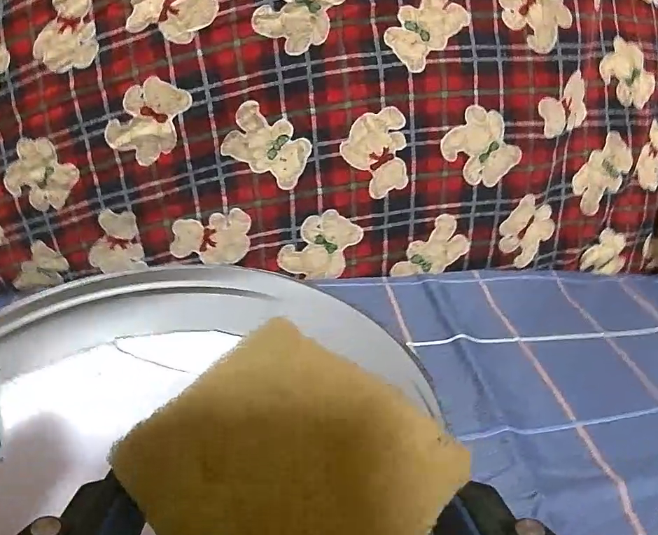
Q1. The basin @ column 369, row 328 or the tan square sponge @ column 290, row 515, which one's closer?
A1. The tan square sponge

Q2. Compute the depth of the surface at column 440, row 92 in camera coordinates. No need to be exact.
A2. ~339 millimetres

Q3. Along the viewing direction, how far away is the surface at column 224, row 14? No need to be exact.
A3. ~285 millimetres

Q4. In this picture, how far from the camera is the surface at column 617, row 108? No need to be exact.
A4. ~347 millimetres

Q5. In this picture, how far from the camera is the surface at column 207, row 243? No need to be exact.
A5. ~376 millimetres

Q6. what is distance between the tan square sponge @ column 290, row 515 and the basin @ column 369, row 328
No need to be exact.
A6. ~126 millimetres

